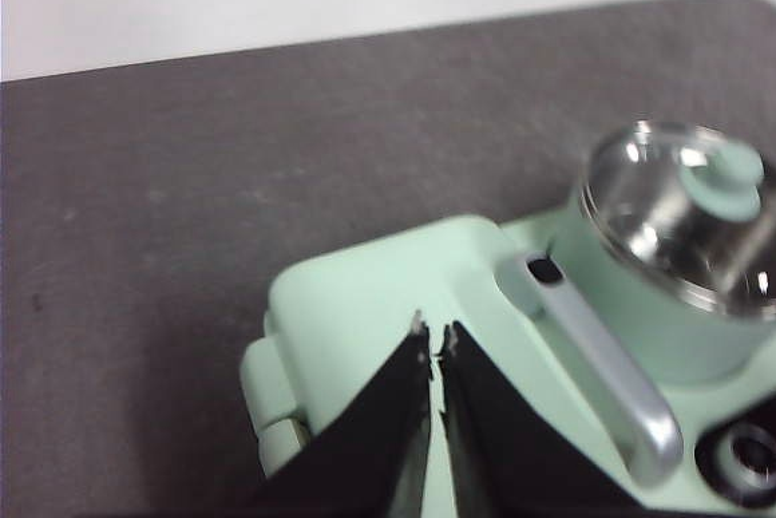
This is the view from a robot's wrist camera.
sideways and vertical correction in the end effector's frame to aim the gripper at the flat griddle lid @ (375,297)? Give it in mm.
To center the flat griddle lid @ (375,297) on the tool axis, the gripper moves 38 mm left and 113 mm down.
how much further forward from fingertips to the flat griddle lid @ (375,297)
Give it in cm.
The flat griddle lid @ (375,297) is 20.6 cm ahead.
